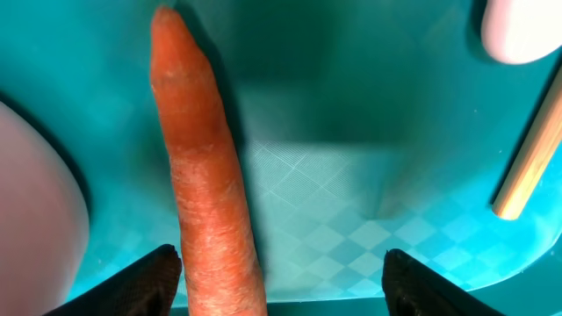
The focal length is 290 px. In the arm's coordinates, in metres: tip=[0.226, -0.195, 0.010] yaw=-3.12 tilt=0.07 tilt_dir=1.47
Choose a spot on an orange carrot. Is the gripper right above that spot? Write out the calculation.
Orange carrot: pixel (223, 273)
Spot straight below the gripper: (279, 227)
Gap right in the picture ≈ -0.017 m
Gap up in the picture ≈ 0.001 m
Picture right, in the arm's axes = (cos(yaw), sin(yaw)) = (cos(-3.12), sin(-3.12)) = (-1.000, -0.022)
Picture up, in the arm's axes = (-sin(yaw), cos(yaw)) = (0.022, -1.000)
Move = gap right * picture right + gap up * picture up = -0.017 * (-1.000, -0.022) + 0.001 * (0.022, -1.000) = (0.017, -0.001) m
Target = tip + move = (0.226, -0.195) + (0.017, -0.001) = (0.243, -0.196) m
Length of the move = sqrt(0.017^2 + (-0.001)^2) = 0.017 m
Lined up (within 0.02 m)? 0.017 < 0.02, so yes
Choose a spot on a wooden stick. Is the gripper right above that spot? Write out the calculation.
Wooden stick: pixel (543, 139)
Spot straight below the gripper: (279, 227)
Gap right in the picture ≈ 0.077 m
Gap up in the picture ≈ 0.041 m
Picture right, in the arm's axes = (cos(yaw), sin(yaw)) = (cos(-3.12), sin(-3.12)) = (-1.000, -0.022)
Picture up, in the arm's axes = (-sin(yaw), cos(yaw)) = (0.022, -1.000)
Move = gap right * picture right + gap up * picture up = 0.077 * (-1.000, -0.022) + 0.041 * (0.022, -1.000) = (-0.076, -0.043) m
Target = tip + move = (0.226, -0.195) + (-0.076, -0.043) = (0.150, -0.238) m
Length of the move = sqrt((-0.076)^2 + (-0.043)^2) = 0.087 m
Lined up (within 0.02 m)? 0.087 >= 0.02, so no
